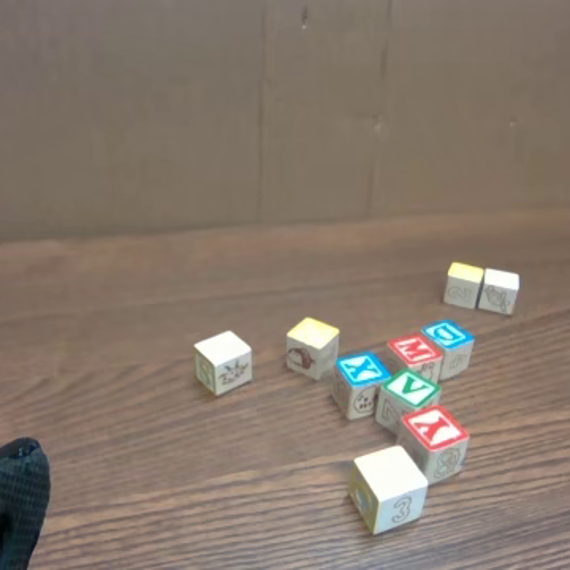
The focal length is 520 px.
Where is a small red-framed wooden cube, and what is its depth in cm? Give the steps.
Pixel: (418, 353)
Opposite edges: (391, 340), (441, 364)
Size in the image = √((441 − 391)² + (364 − 340)²) = 55 px
Physical size ≈ 3.9 cm
Distance = focal length × physical size ÷ size in the image = 520 × 3.9 ÷ 55 = 36.9 cm
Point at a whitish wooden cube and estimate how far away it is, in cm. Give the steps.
Pixel: (387, 477)
Opposite edges: (376, 451), (400, 525)
Size in the image = √((400 − 376)² + (525 − 451)²) = 78 px
Physical size ≈ 4.0 cm
Distance = focal length × physical size ÷ size in the image = 520 × 4.0 ÷ 78 = 26.7 cm
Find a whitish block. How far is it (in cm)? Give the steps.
Pixel: (312, 338)
Opposite edges: (303, 372), (320, 322)
Size in the image = √((320 − 303)² + (372 − 322)²) = 53 px
Physical size ≈ 3.9 cm
Distance = focal length × physical size ÷ size in the image = 520 × 3.9 ÷ 53 = 38.3 cm
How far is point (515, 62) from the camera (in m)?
0.640
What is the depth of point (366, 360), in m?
0.354
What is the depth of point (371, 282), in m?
0.518
